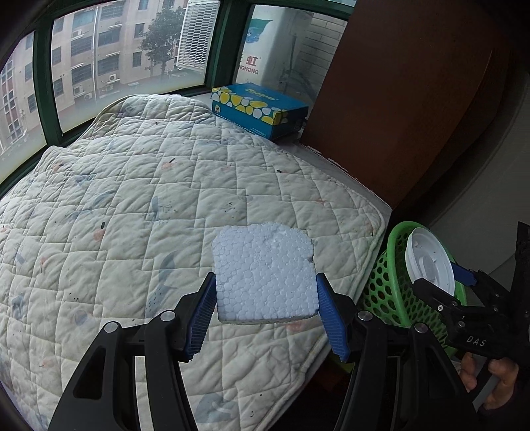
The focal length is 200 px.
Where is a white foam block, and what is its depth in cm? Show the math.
Pixel: (265, 275)
Opposite edges: (215, 277), (314, 269)
Size in the image = √((314 − 215)² + (277 − 269)²) = 99 px
Physical size ≈ 5.9 cm
Distance from the camera = focal length × physical size / size in the image = 200 × 5.9 / 99 = 11.9 cm
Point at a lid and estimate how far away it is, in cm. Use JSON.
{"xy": [428, 262], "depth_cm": 17.6}
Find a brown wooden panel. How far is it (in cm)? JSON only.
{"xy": [397, 116], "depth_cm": 30.9}
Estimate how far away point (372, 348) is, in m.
0.06
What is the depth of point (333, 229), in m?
0.33
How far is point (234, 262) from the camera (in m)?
0.12
